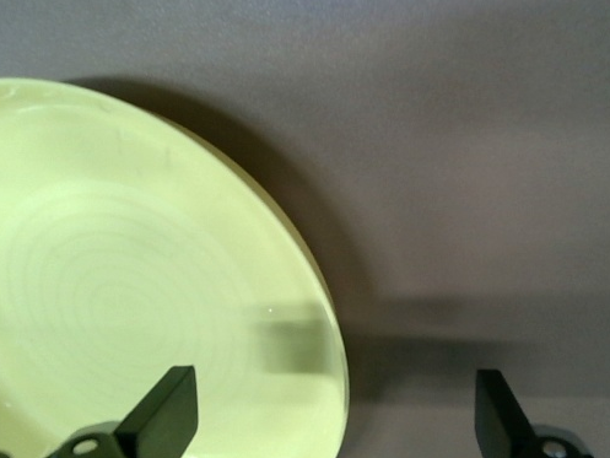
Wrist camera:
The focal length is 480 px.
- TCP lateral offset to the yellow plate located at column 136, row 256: 7.2cm left.
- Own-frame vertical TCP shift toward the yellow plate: Up.
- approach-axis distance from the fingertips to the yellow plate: 0.8cm.
